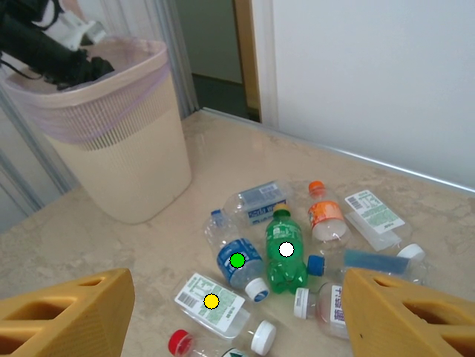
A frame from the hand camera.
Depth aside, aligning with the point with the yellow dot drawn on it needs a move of 38 millimeters to the left and 274 millimeters down.
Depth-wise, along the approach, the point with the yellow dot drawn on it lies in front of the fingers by 223 millimeters.
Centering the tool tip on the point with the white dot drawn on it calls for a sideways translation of 74 millimeters to the right.
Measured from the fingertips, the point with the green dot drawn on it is 358 millimeters away.
